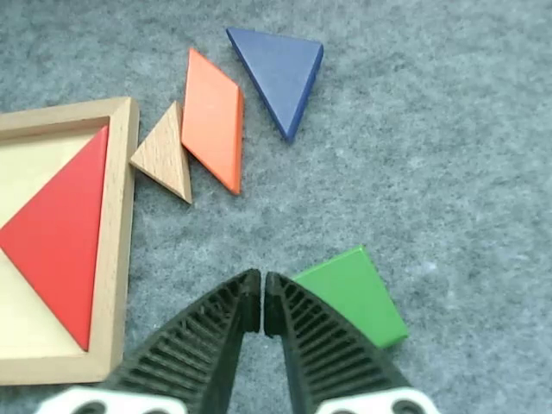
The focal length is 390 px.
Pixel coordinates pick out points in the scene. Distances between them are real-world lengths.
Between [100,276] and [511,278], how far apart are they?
6.06 inches

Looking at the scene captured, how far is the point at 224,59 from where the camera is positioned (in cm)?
18.8

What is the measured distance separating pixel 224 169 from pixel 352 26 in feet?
0.303

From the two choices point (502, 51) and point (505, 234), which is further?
point (502, 51)

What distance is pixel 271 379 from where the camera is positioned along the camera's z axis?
0.462 ft

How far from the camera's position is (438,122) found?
162 millimetres

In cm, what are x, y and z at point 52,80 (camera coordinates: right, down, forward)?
(-12.0, -6.5, 20.0)

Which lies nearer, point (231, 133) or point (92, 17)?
point (231, 133)

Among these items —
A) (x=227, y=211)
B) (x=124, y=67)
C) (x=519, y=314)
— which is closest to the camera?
(x=519, y=314)

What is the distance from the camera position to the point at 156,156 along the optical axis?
6.53 inches

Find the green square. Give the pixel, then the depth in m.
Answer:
(354,294), 0.137 m

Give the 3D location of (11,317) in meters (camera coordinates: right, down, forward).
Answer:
(-0.114, 0.046, 0.161)

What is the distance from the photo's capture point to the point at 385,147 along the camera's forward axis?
0.162 meters

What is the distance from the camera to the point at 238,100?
16.9cm

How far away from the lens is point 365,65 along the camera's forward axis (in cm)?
17.6

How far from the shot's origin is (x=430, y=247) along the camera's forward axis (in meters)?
0.147

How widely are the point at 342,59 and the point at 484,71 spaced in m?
0.060

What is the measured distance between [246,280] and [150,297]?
0.200 ft
